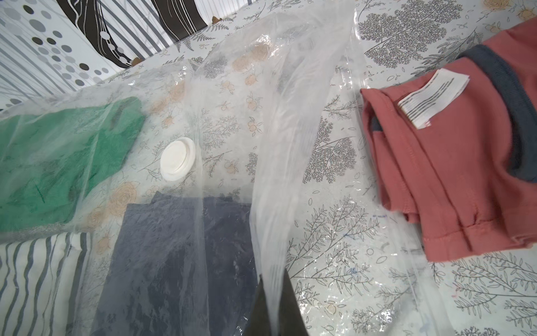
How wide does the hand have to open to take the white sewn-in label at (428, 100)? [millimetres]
Somewhere near 30 mm.
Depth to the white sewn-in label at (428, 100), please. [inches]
Roughly 7.6 in from the viewpoint.
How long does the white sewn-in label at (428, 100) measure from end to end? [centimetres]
I'd say 6.7 cm.
